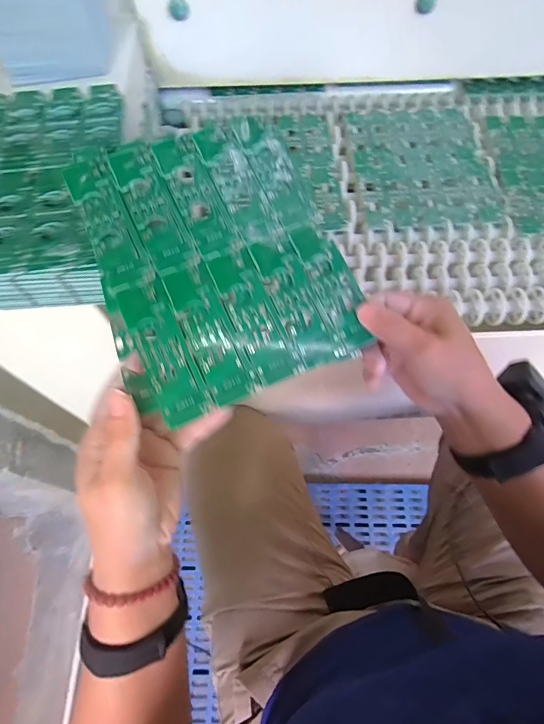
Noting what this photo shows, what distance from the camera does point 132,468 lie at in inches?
9.50

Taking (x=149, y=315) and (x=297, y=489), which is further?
(x=297, y=489)

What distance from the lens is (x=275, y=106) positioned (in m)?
0.59

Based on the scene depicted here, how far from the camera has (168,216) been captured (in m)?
0.30

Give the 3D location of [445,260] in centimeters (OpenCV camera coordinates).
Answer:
(20.1, -11.9, 46.6)

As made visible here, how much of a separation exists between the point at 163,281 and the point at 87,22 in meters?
0.35

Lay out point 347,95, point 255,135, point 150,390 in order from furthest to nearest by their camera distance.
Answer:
point 347,95, point 255,135, point 150,390

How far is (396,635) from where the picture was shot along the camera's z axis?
357mm

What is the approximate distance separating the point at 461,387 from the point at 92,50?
503 mm

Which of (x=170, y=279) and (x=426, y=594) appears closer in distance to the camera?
(x=170, y=279)

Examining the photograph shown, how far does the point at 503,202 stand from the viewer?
50.1cm

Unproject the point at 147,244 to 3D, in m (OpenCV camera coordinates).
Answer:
(-0.090, -0.086, 0.291)

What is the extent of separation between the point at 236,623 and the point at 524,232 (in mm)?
578

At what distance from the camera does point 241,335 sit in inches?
11.23

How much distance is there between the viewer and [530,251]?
1.572 ft

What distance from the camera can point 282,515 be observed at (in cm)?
50.3

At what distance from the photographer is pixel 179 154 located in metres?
0.31

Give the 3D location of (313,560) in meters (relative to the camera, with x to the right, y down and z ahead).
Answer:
(0.051, 0.242, 0.489)

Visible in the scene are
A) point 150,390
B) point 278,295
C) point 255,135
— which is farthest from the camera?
point 255,135

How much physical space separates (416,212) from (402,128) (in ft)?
0.53

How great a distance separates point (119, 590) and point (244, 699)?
0.26 m

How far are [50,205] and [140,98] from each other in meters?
0.29
